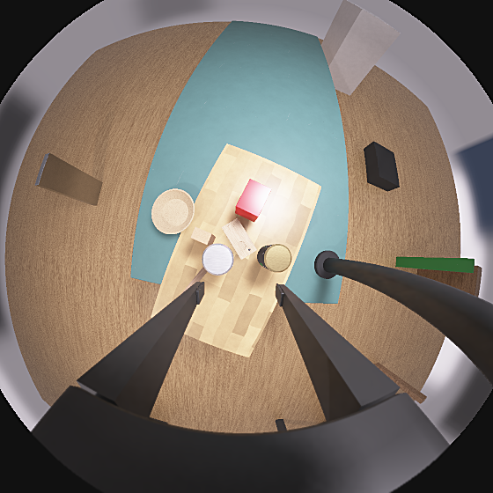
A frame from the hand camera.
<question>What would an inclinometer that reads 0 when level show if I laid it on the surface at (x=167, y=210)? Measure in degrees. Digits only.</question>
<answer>1</answer>
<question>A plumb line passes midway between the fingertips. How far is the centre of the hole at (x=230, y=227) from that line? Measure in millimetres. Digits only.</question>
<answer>100</answer>
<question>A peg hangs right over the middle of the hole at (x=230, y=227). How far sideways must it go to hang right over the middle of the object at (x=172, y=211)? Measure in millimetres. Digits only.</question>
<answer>177</answer>
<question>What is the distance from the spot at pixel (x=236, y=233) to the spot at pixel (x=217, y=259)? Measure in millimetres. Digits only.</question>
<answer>129</answer>
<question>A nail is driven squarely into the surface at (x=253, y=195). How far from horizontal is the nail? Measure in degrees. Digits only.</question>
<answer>90</answer>
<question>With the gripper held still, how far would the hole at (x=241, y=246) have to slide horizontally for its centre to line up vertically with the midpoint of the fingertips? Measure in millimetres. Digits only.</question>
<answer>49</answer>
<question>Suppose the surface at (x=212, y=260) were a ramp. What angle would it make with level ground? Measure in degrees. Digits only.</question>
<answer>0</answer>
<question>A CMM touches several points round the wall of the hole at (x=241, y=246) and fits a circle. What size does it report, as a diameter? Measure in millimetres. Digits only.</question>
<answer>27</answer>
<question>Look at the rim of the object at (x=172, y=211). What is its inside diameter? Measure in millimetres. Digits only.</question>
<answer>128</answer>
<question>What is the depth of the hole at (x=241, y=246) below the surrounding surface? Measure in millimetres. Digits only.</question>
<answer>6</answer>
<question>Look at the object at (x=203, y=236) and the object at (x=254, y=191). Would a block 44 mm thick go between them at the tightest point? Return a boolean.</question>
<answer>true</answer>
